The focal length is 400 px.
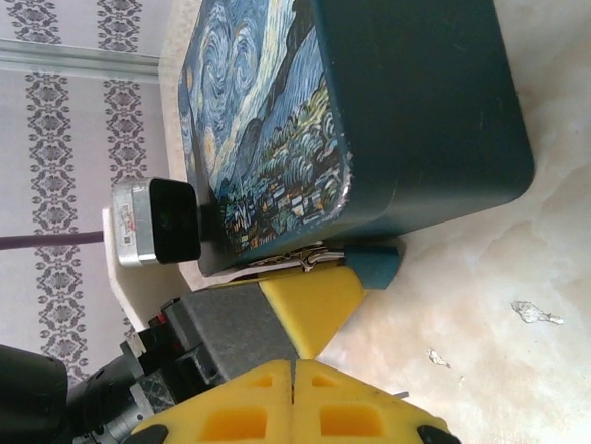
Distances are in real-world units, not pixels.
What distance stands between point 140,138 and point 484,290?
791 mm

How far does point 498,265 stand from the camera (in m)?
0.142

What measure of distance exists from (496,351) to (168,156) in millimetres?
699

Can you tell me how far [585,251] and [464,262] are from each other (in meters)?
0.045

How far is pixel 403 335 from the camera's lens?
191 millimetres

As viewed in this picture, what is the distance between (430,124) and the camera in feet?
0.351

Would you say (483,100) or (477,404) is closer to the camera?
(483,100)

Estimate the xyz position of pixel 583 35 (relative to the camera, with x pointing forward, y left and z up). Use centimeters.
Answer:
(11.4, -8.2, 5.3)

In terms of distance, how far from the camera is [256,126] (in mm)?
142

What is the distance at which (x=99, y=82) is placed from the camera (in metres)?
0.795

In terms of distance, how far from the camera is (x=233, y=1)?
153 mm

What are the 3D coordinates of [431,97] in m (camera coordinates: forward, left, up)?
(0.110, -0.037, 0.034)

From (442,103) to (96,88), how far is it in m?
0.843

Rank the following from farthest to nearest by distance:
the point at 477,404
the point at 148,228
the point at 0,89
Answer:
the point at 0,89, the point at 148,228, the point at 477,404

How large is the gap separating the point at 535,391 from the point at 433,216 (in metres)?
0.068

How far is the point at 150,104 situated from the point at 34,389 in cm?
75.5

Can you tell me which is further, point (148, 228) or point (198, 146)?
point (198, 146)

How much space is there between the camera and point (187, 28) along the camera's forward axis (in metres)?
0.540

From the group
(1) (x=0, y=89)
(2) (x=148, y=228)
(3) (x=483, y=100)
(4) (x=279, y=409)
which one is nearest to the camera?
(4) (x=279, y=409)

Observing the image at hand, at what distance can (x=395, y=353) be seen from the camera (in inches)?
7.75

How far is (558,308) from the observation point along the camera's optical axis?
0.124 m

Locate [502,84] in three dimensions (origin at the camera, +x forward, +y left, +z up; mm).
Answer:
(127, -66, 44)

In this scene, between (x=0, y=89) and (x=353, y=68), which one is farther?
(x=0, y=89)
